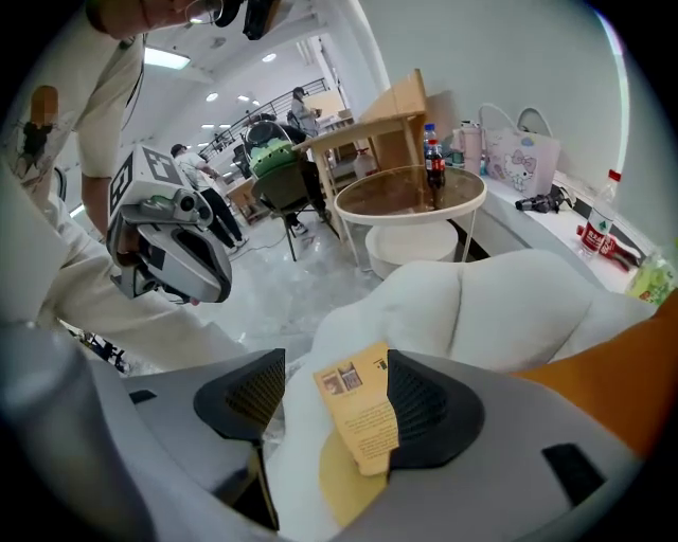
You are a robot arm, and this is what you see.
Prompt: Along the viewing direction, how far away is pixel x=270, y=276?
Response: 1.2 meters.

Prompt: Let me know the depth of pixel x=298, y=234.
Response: 1.6 meters.

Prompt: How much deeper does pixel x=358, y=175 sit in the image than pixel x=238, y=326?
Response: 0.9 meters.

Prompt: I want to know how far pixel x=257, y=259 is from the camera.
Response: 1.5 meters.

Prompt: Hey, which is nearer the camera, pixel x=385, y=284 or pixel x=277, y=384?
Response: Pixel x=277, y=384.

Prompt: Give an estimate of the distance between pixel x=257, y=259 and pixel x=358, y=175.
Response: 1.6 meters.

